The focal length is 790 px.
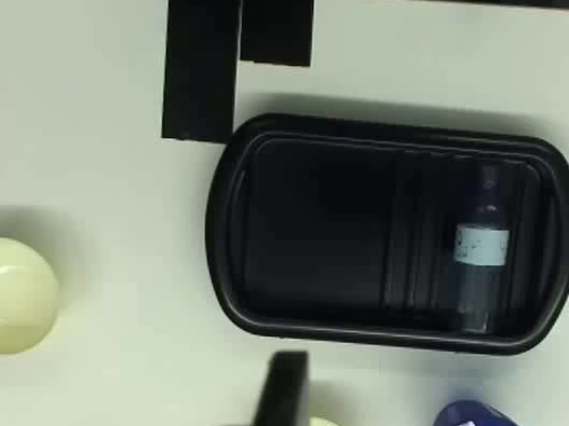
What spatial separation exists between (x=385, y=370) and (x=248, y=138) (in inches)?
7.70

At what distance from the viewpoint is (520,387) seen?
1.866 feet

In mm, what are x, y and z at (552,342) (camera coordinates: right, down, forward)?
(198, 95, 564)

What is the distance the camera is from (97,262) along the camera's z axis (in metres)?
0.58

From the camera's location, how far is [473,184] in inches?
21.63

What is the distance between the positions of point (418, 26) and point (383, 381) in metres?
0.26

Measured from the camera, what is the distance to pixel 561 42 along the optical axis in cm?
54.5

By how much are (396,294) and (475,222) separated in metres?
0.08

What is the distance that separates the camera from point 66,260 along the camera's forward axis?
0.59 m

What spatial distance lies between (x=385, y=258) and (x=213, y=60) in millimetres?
182

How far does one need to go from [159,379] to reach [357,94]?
0.831 feet

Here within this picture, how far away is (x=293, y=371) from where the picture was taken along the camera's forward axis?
0.14 meters

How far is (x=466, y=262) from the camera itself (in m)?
0.55

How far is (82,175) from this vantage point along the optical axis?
580 mm

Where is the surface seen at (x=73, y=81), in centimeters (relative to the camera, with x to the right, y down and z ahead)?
(-14.3, -9.0, 57.4)

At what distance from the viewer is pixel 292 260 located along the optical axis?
567mm

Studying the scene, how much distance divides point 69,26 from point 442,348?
1.113 feet

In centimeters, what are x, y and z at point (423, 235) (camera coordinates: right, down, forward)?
(9.9, 1.6, 55.7)
